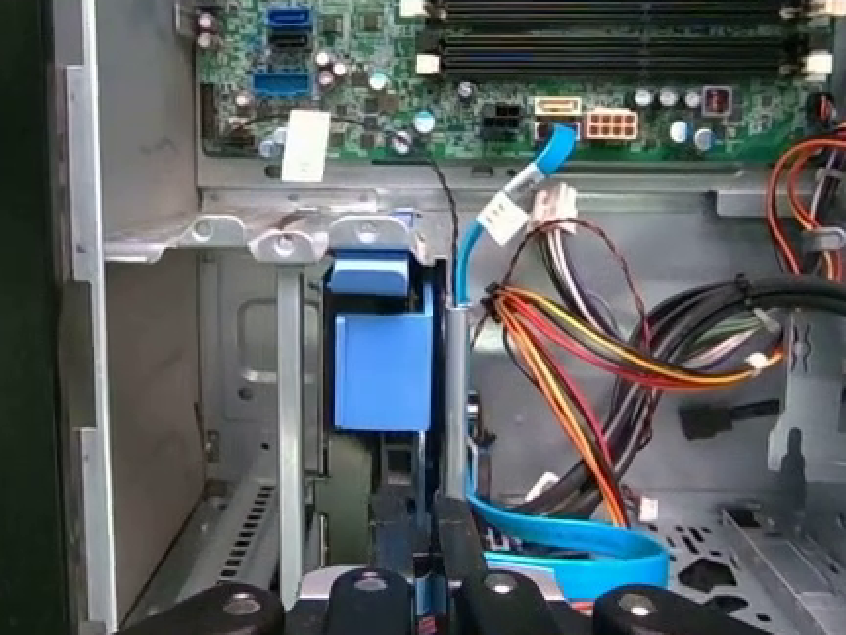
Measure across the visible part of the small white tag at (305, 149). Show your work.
Actual span ~ 2.6 cm
Opposite edges: (302, 184), (309, 109)
Span in pixels = sqrt((309 - 302)**2 + (184 - 109)**2) = 75 px
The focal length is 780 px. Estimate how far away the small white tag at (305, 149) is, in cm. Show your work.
Depth = focal length * actual span / span in pixels = 780 * 2.6 / 75 = 27.0 cm
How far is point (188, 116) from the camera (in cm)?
30.9
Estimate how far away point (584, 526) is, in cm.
21.2
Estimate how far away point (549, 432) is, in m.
0.33
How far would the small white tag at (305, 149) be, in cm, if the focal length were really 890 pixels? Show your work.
Depth = focal length * actual span / span in pixels = 890 * 2.6 / 75 = 30.9 cm
